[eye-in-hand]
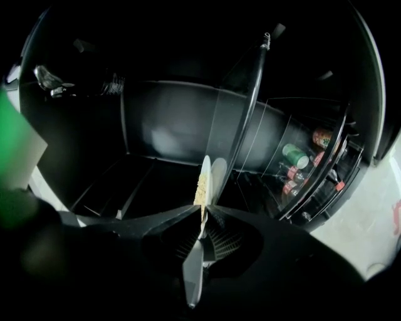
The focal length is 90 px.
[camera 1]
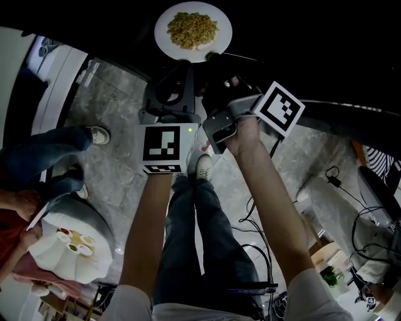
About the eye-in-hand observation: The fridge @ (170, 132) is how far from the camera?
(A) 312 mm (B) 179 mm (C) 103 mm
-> (A) 312 mm
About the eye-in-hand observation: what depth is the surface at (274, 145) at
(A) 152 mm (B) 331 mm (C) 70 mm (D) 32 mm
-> (B) 331 mm
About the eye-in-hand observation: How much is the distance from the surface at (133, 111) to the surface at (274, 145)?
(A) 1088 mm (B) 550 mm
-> (B) 550 mm
